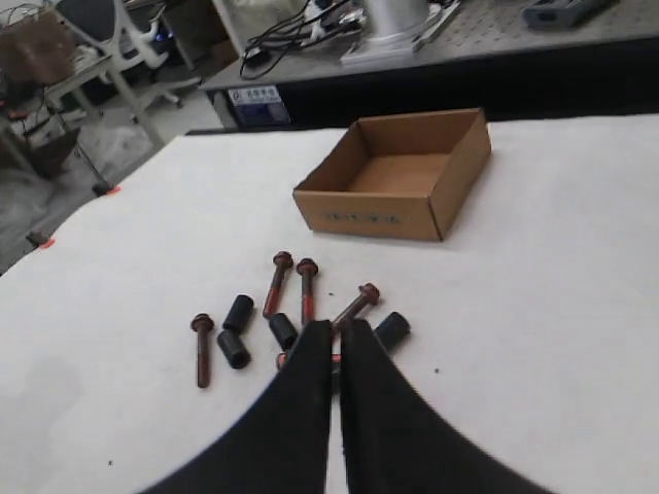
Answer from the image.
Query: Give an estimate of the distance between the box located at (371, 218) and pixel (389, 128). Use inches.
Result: ~5.7 inches
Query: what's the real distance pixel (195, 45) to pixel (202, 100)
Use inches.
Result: ~27.5 inches
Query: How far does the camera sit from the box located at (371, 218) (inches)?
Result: ~17.9 inches
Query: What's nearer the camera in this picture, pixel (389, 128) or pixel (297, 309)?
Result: pixel (297, 309)
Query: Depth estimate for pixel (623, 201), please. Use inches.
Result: ~15.4 inches
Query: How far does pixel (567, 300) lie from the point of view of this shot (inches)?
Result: ~13.4 inches
